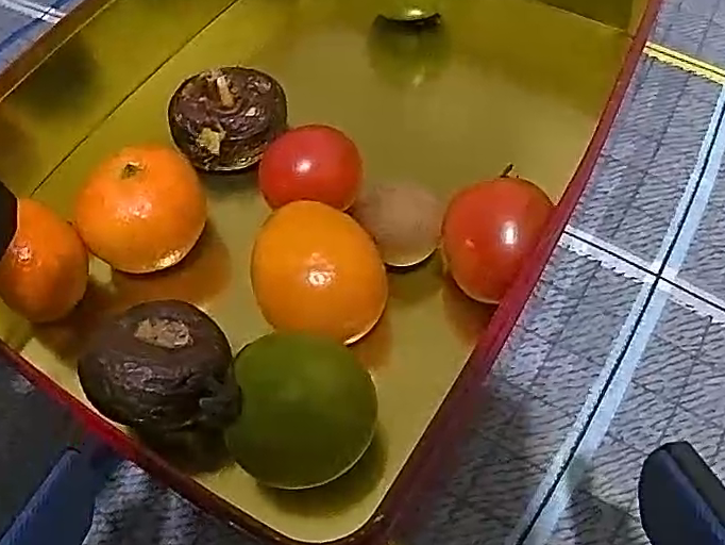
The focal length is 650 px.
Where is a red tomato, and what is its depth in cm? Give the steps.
Location: (308, 162)
Endpoints: (259, 165), (361, 168)
Apparent size = sqrt((361 - 259)^2 + (168 - 165)^2) = 102 px
Actual size ≈ 2.9 cm
Depth = focal length * actual size / apparent size = 650 * 2.9 / 102 = 18.5 cm
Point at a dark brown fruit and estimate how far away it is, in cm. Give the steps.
Location: (225, 113)
Endpoints: (169, 122), (286, 115)
Apparent size = sqrt((286 - 169)^2 + (122 - 115)^2) = 117 px
Actual size ≈ 3.9 cm
Depth = focal length * actual size / apparent size = 650 * 3.9 / 117 = 21.7 cm
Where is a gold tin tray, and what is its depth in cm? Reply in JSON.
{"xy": [521, 75], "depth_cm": 23.8}
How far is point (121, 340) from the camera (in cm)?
15.6
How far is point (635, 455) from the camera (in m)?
0.155
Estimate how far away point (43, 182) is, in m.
0.222
